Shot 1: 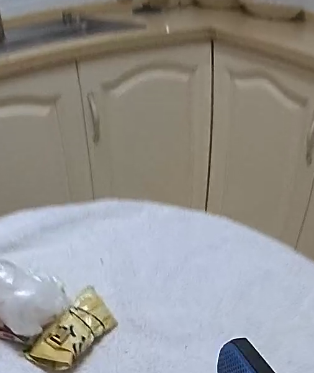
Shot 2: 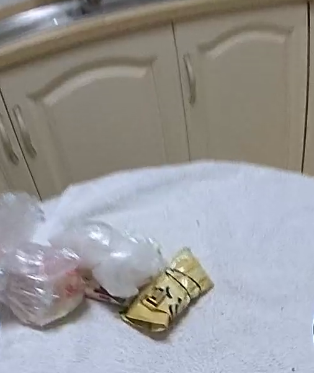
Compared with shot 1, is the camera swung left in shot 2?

Yes

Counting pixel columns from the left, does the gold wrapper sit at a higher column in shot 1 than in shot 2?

No

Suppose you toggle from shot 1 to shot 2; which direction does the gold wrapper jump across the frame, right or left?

Right

